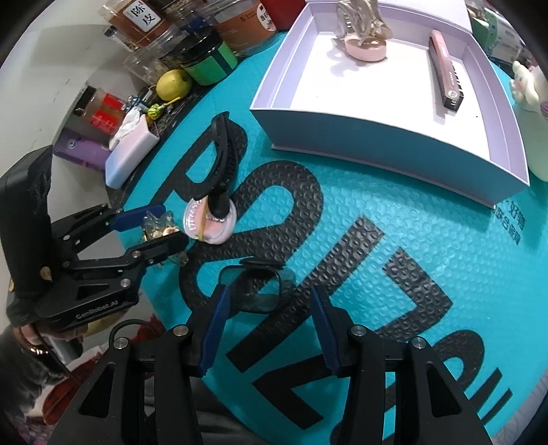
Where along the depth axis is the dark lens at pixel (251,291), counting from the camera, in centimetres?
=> It's about 17.6 centimetres away.
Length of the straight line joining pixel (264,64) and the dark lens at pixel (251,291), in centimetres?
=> Straight line: 27.8 centimetres.
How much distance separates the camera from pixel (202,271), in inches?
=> Looks like 7.7 inches.
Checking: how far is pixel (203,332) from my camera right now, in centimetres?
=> Somewhere near 7.7 centimetres.
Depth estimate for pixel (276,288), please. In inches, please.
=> It's 6.7 inches away.
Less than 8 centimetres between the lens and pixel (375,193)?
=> No
